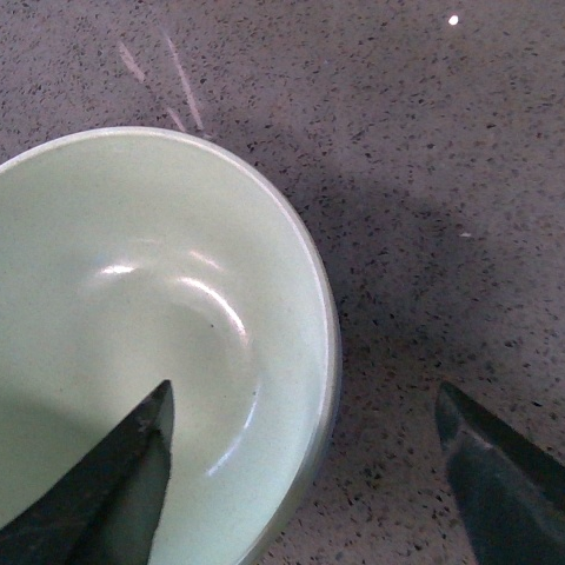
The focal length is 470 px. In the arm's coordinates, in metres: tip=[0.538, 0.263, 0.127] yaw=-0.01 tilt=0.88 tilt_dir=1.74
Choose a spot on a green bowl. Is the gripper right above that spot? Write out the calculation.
Green bowl: at (123, 259)
Spot straight below the gripper: (322, 418)
Offset right in the picture ≈ -0.077 m
Offset up in the picture ≈ 0.061 m
Picture right, in the arm's axes = (cos(yaw), sin(yaw)) = (cos(-0.01), sin(-0.01)) = (1.000, -0.010)
Picture up, in the arm's axes = (-sin(yaw), cos(yaw)) = (0.010, 1.000)
Move = offset right × picture right + offset up × picture up = -0.077 × (1.000, -0.010) + 0.061 × (0.010, 1.000) = (-0.076, 0.062) m
Goal = tip + move = (0.538, 0.263) + (-0.076, 0.062) = (0.462, 0.325) m
Distance to move = √((-0.076)² + 0.062²) = 0.098 m
Lined up (within 0.02 m)? 0.098 ≥ 0.02, so no
